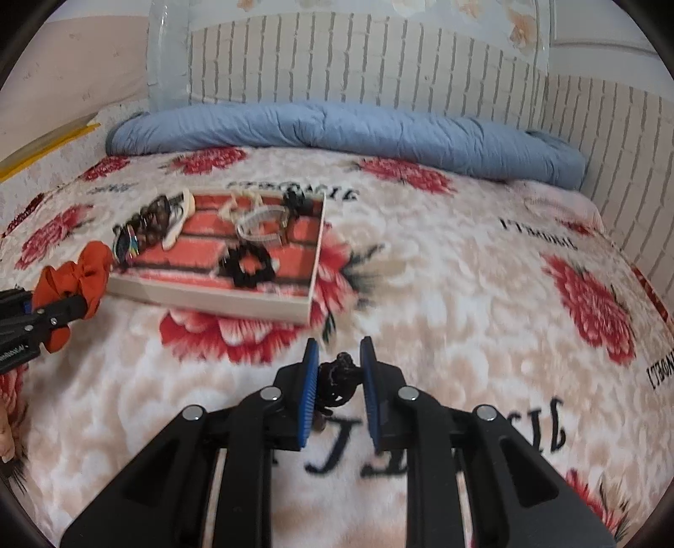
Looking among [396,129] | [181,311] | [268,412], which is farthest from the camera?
[396,129]

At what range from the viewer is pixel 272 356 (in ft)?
0.704

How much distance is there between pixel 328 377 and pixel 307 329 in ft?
0.447

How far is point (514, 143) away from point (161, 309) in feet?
3.307

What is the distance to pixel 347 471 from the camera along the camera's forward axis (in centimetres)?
14.3

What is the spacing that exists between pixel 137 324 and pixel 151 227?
0.189m

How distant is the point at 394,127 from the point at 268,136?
15.91 inches

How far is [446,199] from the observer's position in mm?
529

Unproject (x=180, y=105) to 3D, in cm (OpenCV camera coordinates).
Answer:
(-84.7, -92.0, 97.3)

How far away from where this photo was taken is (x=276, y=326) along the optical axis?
0.792 ft

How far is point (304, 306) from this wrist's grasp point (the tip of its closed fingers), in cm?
10.1

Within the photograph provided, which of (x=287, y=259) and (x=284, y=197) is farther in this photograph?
(x=284, y=197)

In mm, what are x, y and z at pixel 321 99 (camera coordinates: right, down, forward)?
(-79, -818, 999)

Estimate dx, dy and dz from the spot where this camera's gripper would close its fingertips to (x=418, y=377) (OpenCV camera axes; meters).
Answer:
(0.069, 0.051, 0.078)

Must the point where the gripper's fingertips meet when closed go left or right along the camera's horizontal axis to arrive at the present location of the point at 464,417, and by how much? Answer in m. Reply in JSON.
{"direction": "right", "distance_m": 0.038}

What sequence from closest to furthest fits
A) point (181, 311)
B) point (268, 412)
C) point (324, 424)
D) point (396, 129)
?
point (268, 412), point (324, 424), point (181, 311), point (396, 129)

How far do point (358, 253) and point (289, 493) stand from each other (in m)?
0.286

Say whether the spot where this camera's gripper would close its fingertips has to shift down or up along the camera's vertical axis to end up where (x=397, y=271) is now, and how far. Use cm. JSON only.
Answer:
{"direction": "up", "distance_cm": 4.3}

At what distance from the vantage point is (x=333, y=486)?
133 mm

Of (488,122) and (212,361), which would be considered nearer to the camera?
(212,361)

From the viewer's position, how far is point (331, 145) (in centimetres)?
73.6

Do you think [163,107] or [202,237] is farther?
[163,107]

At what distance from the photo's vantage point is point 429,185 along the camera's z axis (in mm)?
581

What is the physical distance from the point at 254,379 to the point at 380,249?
0.238 meters

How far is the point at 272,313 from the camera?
0.232 metres

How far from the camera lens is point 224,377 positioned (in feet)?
0.625

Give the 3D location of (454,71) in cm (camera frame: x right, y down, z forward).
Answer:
(53.3, -94.0, 82.4)
